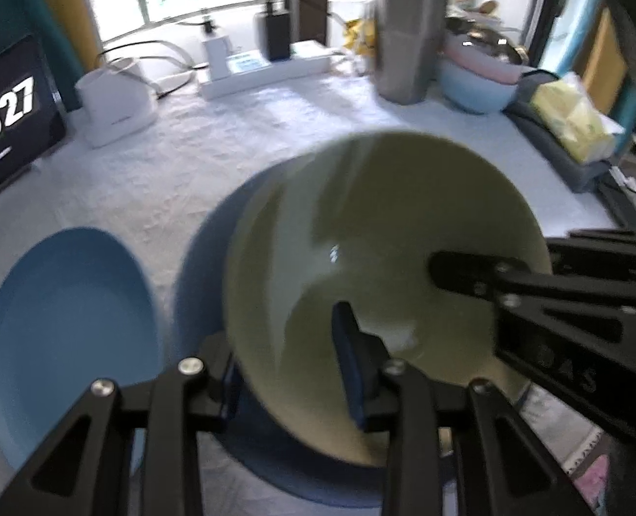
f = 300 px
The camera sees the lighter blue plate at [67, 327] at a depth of 17 cm.
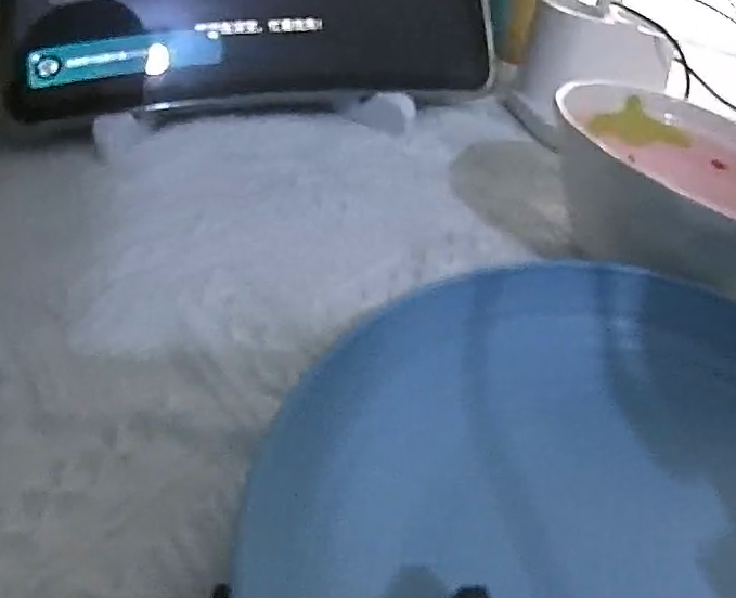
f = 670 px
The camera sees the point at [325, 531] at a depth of 12 cm.
